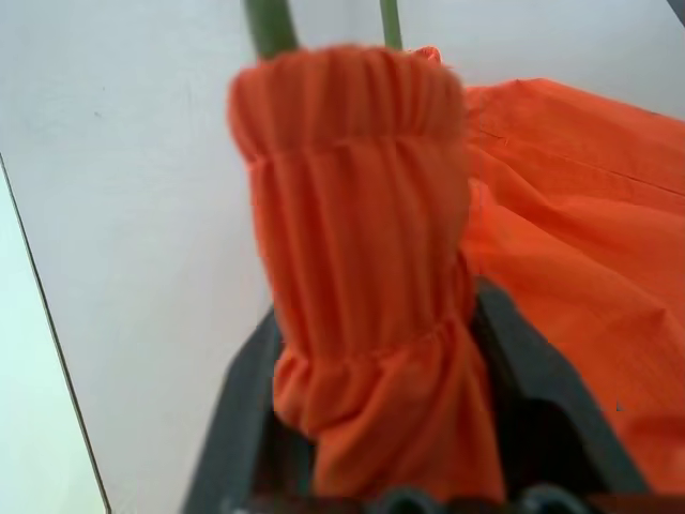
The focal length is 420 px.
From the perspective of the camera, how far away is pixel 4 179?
302mm

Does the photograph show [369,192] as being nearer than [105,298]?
Yes

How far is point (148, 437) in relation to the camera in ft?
0.858

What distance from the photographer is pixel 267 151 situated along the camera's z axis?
62 millimetres

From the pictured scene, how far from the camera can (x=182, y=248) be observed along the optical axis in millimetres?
265

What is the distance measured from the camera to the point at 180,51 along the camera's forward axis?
0.278 meters

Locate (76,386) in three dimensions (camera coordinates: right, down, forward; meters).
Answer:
(-0.176, 0.086, 0.275)

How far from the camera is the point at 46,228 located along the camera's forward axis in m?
0.292

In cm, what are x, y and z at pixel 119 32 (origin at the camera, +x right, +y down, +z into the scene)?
(-15.6, -15.6, 29.1)

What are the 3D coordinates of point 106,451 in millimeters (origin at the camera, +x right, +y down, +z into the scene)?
(-152, 126, 266)

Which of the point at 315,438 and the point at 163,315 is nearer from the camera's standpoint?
the point at 315,438

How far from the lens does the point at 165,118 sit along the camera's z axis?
0.277m

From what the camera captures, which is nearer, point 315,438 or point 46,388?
point 315,438

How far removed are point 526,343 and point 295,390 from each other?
0.038 m

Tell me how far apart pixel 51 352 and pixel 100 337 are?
0.041 m

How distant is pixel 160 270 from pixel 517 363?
0.250m

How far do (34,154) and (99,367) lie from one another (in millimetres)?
161

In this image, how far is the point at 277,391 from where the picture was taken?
63 millimetres

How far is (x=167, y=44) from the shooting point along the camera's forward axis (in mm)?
281

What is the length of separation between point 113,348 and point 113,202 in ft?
0.316

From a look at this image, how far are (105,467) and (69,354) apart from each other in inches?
3.03
